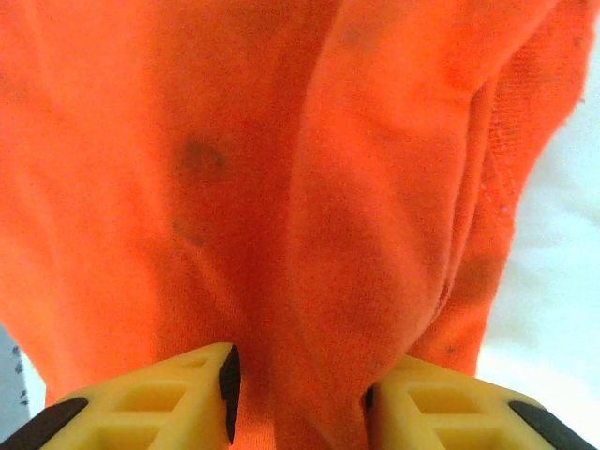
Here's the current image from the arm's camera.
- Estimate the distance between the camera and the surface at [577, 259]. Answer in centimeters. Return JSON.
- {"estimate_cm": 8.9}
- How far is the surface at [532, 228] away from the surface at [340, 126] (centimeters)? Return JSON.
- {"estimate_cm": 5.7}
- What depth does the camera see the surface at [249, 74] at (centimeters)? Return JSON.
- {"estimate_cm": 9.2}
